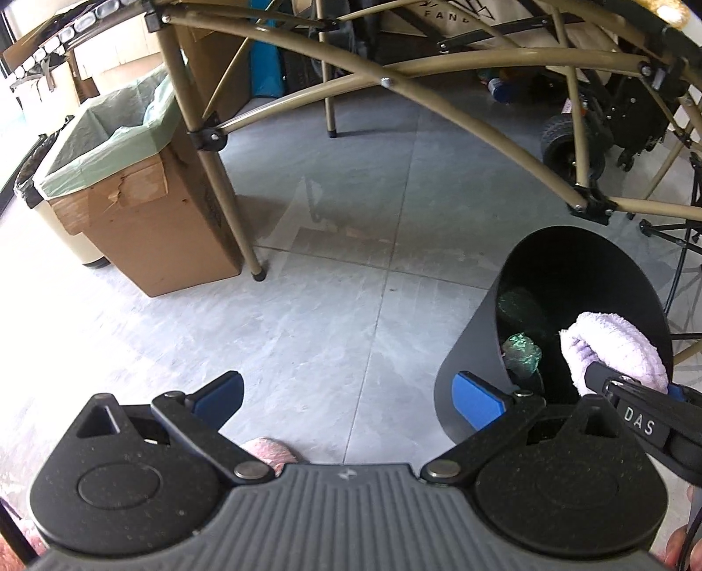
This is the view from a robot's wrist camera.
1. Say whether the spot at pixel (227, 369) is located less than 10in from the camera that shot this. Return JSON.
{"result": false}
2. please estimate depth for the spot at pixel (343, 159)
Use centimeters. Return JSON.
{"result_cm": 69.7}
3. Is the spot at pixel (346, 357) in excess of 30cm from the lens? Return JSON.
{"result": true}
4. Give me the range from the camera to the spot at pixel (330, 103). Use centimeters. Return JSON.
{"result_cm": 65.3}
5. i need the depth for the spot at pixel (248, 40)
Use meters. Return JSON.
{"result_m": 0.309}
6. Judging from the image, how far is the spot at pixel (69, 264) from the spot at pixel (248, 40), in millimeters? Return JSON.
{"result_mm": 715}
